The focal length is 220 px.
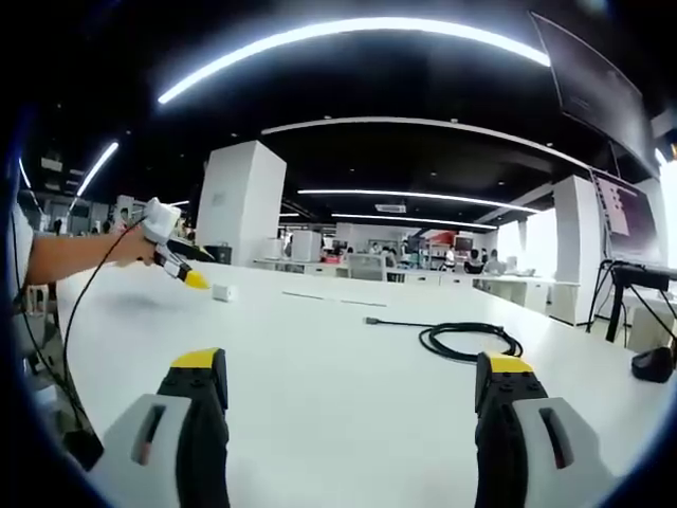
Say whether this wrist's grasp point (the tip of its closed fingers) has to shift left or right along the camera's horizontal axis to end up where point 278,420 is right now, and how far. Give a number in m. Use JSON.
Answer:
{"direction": "left", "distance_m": 0.062}

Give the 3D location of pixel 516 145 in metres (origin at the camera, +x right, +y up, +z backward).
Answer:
(2.577, 1.746, -2.412)

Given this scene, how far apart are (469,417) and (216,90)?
3.219 m

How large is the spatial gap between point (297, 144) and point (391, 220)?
3102 mm

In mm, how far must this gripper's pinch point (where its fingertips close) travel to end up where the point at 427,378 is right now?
118

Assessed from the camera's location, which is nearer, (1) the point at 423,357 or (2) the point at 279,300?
(1) the point at 423,357

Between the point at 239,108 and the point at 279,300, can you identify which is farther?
the point at 239,108

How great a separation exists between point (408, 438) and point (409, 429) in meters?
0.011

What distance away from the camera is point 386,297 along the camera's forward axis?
670 mm

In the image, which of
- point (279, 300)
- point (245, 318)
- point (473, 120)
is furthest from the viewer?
point (473, 120)

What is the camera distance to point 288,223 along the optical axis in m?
5.576

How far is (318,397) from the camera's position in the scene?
159mm

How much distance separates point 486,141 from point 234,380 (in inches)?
148.17

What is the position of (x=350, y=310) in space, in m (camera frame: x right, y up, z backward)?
(0.000, -0.116, -0.482)

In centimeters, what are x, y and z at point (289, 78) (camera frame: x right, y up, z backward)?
(-68.6, 199.9, -182.1)

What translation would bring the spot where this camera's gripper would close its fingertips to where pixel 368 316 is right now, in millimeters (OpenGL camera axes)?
(25, -64, -312)

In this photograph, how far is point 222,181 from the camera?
296.0cm

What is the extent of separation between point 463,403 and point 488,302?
59.2cm

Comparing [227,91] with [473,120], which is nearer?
[227,91]

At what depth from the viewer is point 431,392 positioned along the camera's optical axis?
0.169 metres

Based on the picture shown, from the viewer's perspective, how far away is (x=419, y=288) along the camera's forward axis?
91.2 centimetres

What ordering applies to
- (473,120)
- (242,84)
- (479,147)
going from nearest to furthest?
(242,84) < (473,120) < (479,147)

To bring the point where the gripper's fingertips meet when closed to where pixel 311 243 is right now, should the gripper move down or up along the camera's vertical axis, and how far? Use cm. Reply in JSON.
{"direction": "up", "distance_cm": 22.8}

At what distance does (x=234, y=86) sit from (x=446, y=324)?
9.843 ft

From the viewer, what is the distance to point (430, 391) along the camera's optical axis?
0.171m

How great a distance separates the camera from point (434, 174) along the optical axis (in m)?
4.023

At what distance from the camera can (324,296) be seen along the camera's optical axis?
2.039 ft
